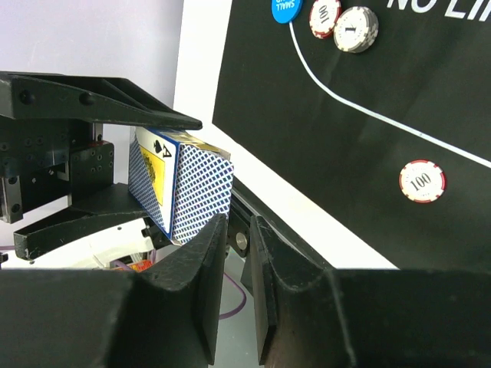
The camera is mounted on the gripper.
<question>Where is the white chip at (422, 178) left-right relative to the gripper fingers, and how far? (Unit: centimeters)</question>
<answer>right 16.6</answer>
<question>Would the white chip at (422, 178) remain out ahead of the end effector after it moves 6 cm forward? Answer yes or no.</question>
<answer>Yes</answer>
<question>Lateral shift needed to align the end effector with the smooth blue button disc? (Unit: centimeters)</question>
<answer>right 5.5</answer>
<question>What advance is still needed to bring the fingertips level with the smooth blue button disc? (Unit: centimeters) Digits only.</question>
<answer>32.1</answer>
